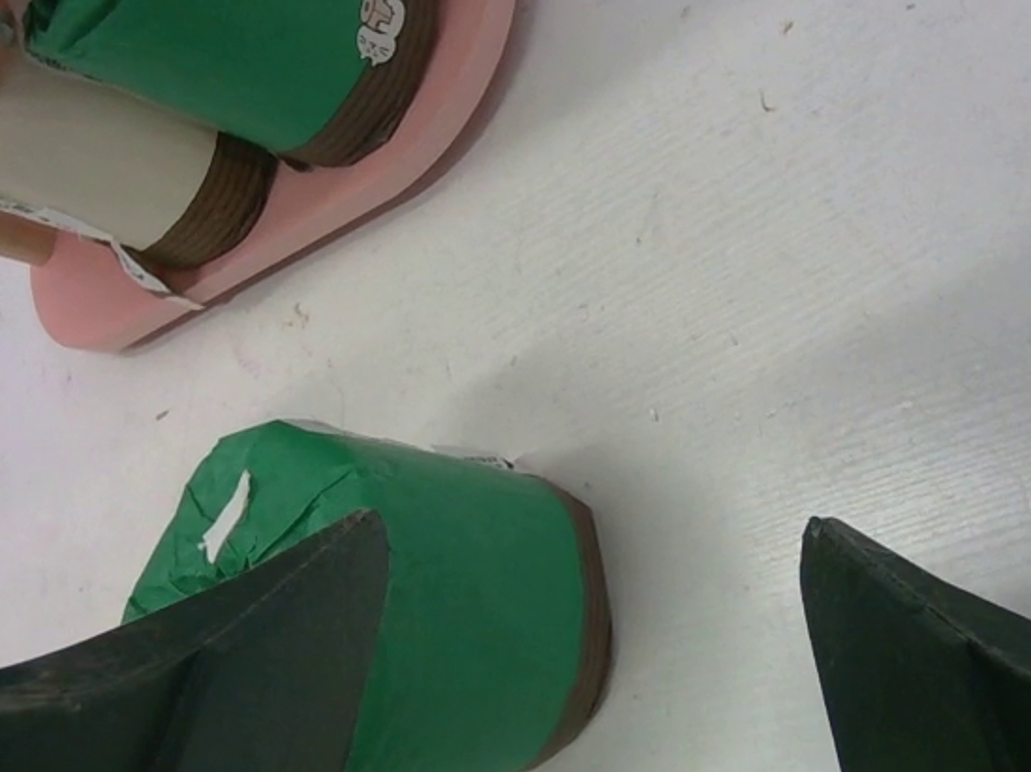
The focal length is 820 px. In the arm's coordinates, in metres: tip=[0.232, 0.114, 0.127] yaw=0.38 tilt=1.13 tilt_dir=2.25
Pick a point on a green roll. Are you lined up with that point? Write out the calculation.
Green roll: pixel (290, 61)
Where the gripper would land, going straight down: (816, 546)
Gap right in the picture: about -0.169 m
Gap up in the picture: about 0.184 m
Picture right, in the arm's axes = (cos(yaw), sin(yaw)) = (cos(0.38), sin(0.38)) = (0.929, 0.371)
Picture up, in the arm's axes = (-sin(yaw), cos(yaw)) = (-0.371, 0.929)
Move = gap right * picture right + gap up * picture up = -0.169 * (0.929, 0.371) + 0.184 * (-0.371, 0.929) = (-0.225, 0.108) m
Goal = tip + move = (0.232, 0.114) + (-0.225, 0.108) = (0.007, 0.222) m
Distance to move = sqrt((-0.225)^2 + 0.108^2) = 0.250 m
Lined up (within 0.02 m)? 0.250 >= 0.02, so no
